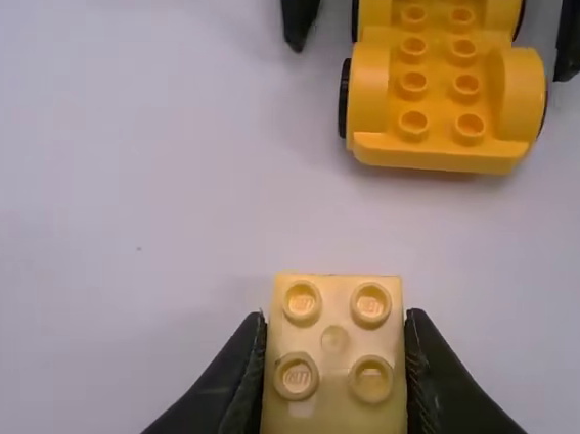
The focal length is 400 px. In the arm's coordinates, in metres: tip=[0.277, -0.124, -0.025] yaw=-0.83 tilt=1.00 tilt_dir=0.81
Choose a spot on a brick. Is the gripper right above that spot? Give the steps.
Brick: pixel (336, 353)
Going straight down, the gripper lands at: (332, 349)
Offset right in the image ~ 0.004 m
Offset up in the image ~ -0.005 m
Image right, in the arm's axes = (cos(yaw), sin(yaw)) = (cos(-0.83), sin(-0.83)) = (0.675, -0.738)
Image up, in the arm's axes = (-sin(yaw), cos(yaw)) = (0.738, 0.675)
Move = offset right * image right + offset up * image up = 0.004 * (0.675, -0.738) + (-0.005) * (0.738, 0.675) = (-0.001, -0.006) m
New position = tip + move = (0.277, -0.124) + (-0.001, -0.006) = (0.276, -0.130) m
Distance to move = sqrt((-0.001)**2 + (-0.006)**2) = 0.006 m
Lined up (within 0.02 m)? 0.006 < 0.02, so yes
